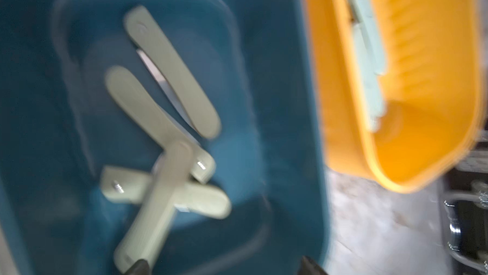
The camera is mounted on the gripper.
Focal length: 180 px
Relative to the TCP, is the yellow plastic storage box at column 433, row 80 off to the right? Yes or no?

Yes

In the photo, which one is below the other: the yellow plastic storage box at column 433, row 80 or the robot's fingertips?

The robot's fingertips

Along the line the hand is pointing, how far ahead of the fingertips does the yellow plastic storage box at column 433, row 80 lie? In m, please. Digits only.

0.150

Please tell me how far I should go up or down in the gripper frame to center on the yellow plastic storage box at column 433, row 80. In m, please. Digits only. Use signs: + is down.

-0.074

